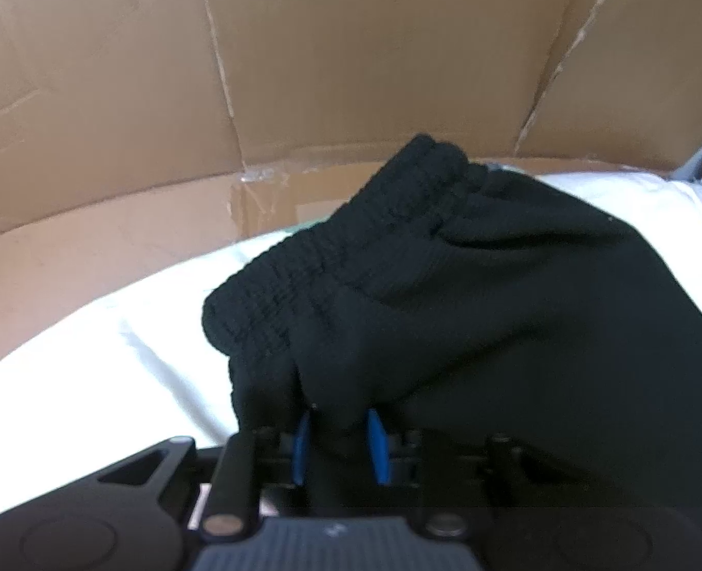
How far apart are the cardboard box wall at (x=288, y=63) and the white sheet at (x=82, y=361) in real space, point to point?
Straight line: 19.5 cm.
How far into the scene is the cardboard box wall at (x=288, y=63), counting from the camera?
It's about 16.0 cm away.
Let me know the depth of the black garment at (x=519, y=320).
About 13.7 cm.
camera to pixel (x=113, y=425) distance pls
Roughly 15.4 cm from the viewpoint.
nearer the camera? the ribbed waistband at (x=339, y=259) or the white sheet at (x=82, y=361)
Looks like the ribbed waistband.
